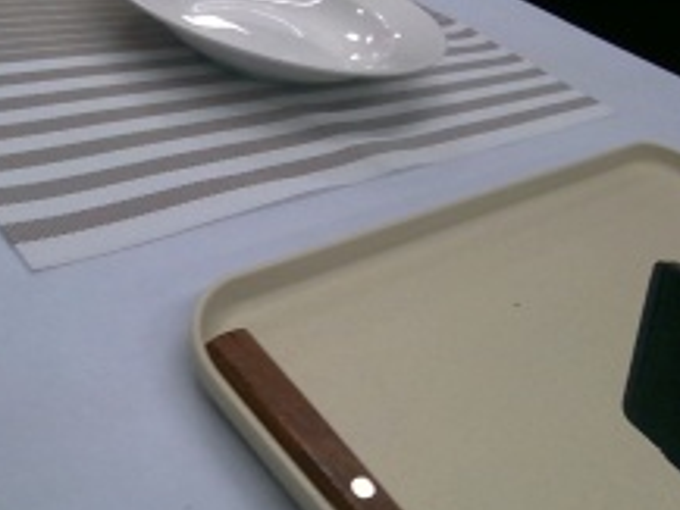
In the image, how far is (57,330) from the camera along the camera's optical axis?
0.654ft

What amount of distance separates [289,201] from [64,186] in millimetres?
97

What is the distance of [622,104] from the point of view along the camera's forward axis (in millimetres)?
557

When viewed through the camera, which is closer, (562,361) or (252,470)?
(252,470)

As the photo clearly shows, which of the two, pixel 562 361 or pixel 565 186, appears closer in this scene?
pixel 562 361

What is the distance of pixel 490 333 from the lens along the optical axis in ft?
0.882

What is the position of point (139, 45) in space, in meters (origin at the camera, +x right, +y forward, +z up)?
(-0.116, 0.382, 0.122)

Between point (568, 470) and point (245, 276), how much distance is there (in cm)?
11.9

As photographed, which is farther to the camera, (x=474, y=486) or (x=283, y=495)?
(x=474, y=486)

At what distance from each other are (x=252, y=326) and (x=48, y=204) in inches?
3.69

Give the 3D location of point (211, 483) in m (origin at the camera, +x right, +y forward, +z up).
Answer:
(-0.035, 0.177, -0.061)

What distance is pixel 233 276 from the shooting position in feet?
0.732

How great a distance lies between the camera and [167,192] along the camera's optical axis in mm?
277

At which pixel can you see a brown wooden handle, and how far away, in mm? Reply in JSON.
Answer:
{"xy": [330, 477], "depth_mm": 176}

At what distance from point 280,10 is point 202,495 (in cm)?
37.3

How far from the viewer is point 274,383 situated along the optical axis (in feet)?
0.636

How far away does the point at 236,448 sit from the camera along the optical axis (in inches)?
7.45

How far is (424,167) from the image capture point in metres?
0.371
